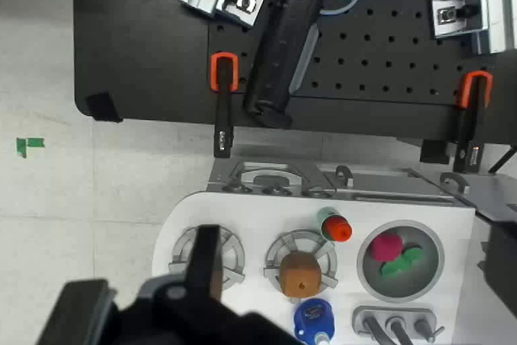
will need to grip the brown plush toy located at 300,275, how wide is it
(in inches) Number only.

3

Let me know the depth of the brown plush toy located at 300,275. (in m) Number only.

0.85

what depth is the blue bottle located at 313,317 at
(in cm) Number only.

89

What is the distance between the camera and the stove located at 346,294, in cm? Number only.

93

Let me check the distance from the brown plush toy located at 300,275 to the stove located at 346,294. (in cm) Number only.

13

